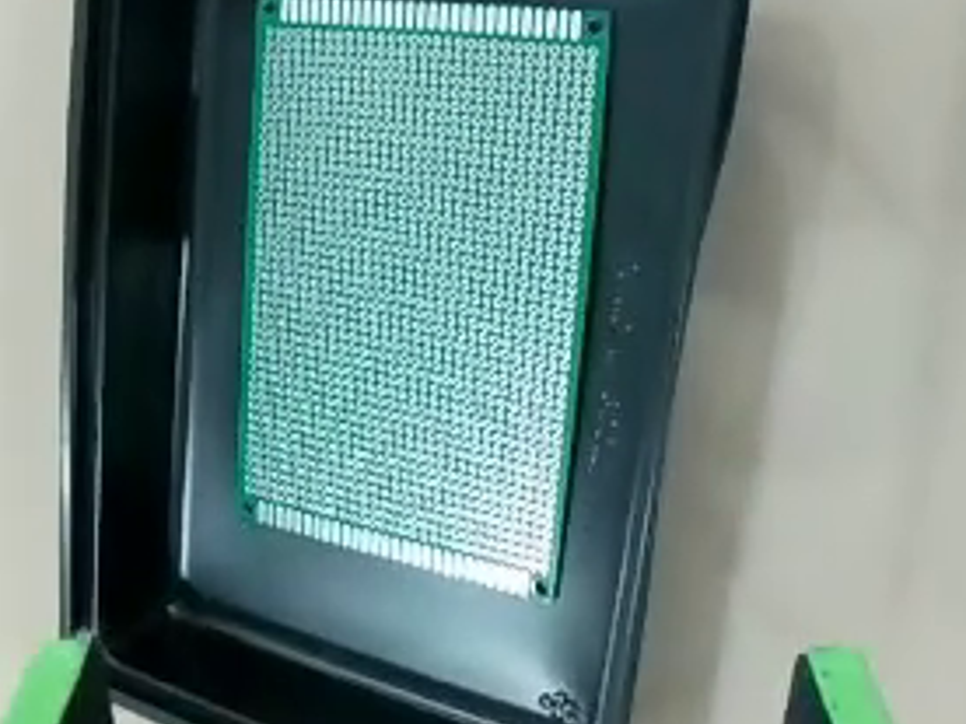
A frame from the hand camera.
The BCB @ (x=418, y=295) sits 25.9 cm from the camera.
